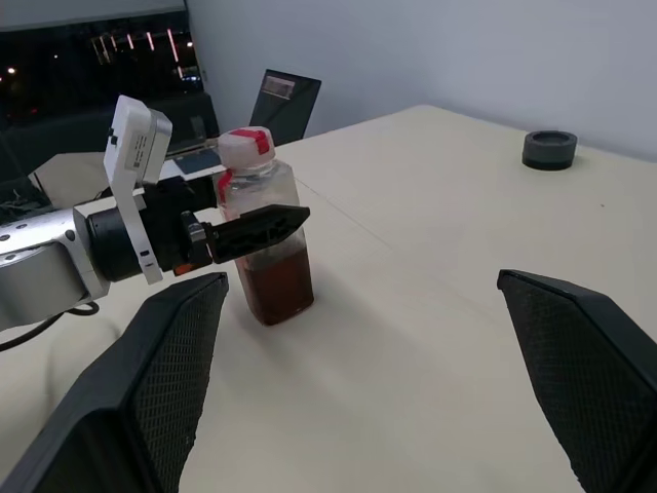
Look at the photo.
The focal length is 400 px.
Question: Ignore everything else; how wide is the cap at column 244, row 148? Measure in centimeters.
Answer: 4.0 centimeters

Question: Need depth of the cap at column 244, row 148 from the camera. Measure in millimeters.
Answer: 289 millimeters

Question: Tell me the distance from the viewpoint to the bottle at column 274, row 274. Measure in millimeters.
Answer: 333 millimeters

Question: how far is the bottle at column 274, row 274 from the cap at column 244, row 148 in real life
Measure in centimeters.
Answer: 10.5 centimeters

